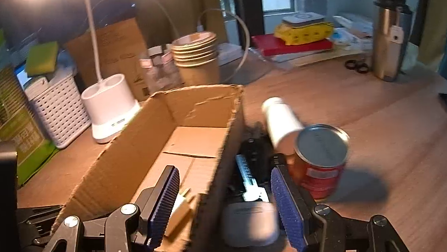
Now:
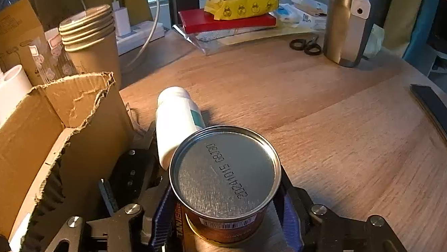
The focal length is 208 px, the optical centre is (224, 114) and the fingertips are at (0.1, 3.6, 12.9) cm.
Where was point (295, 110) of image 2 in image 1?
[352, 114]
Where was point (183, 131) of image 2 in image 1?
[288, 127]
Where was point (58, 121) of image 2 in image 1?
[172, 120]
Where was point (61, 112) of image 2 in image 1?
[179, 113]
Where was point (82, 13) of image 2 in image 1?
[186, 36]
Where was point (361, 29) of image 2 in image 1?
[397, 51]
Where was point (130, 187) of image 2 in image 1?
[254, 162]
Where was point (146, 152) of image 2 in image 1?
[259, 141]
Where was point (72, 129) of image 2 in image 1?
[189, 127]
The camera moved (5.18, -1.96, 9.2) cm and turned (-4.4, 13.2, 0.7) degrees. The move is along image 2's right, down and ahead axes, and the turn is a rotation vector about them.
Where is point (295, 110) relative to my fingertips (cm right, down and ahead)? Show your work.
Match in image 1: (352, 114)
Lens distortion: significant, but it mostly cancels in the depth
Without the rotation = (352, 114) rotated by (4.4, -13.2, -0.7) degrees = (293, 98)
Parallax in y = 98 - 110 = -12 px
Pixels from centre = 98 - 114 = -16 px
Depth = (focal length * move down - pixels from centre * move ahead) / parallax = (208 * (-1.96) - (-16) * 9.2) / (-12) = (-407.68 - (-147.2)) / (-12) = -260.48 / (-12) = 21.7 cm
Right of the camera ~ 7.7 cm
Down from the camera ~ -0.5 cm
From the fingertips = (right, down, depth) - fingertips = (7.7, -0.5, 21.7) - (0.1, 3.6, 12.9) = (7.6, -4.1, 8.8) cm
Between the fingers? no
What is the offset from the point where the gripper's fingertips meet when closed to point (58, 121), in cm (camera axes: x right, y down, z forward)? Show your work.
Match in image 1: (172, 120)
Lens distortion: too large to triangulate
Estimated depth ~ 18.7 cm
Right of the camera ~ -19.7 cm
Down from the camera ~ 0.8 cm
From the fingertips = (right, down, depth) - fingertips = (-19.7, 0.8, 18.7) - (0.1, 3.6, 12.9) = (-19.8, -2.8, 5.8) cm
Between the fingers? no
